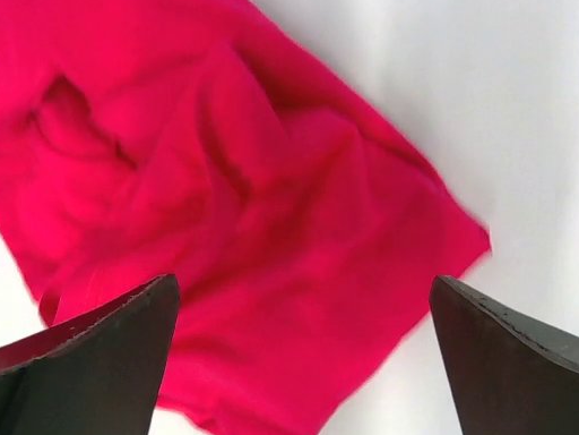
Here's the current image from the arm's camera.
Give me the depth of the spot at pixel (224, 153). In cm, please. Around 24.6 centimetres.
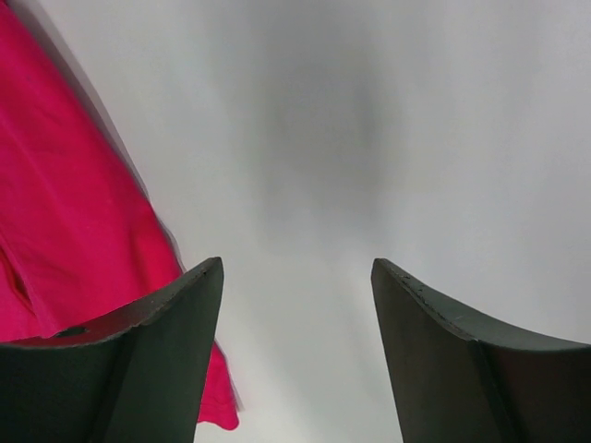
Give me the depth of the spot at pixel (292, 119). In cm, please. Around 17.8 centimetres.
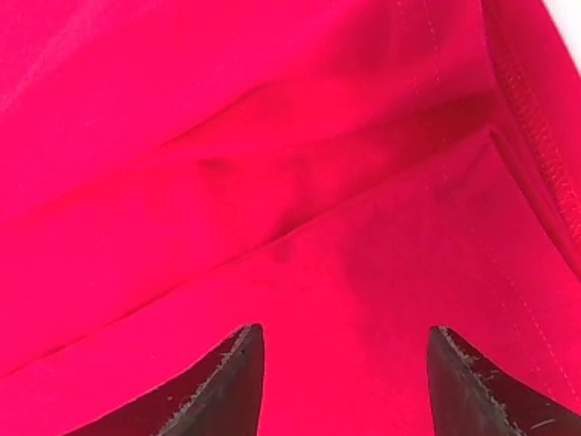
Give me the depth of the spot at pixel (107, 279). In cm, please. Around 23.8 centimetres.
